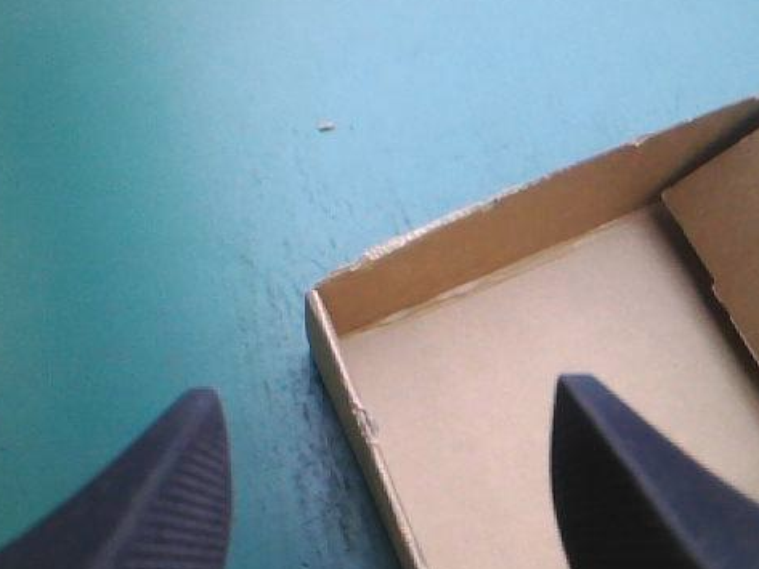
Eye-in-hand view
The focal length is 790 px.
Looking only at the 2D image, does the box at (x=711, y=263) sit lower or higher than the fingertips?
higher
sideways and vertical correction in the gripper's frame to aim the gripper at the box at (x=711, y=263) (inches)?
7.6 in to the right, 4.4 in down
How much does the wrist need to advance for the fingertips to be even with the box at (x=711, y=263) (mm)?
326 mm
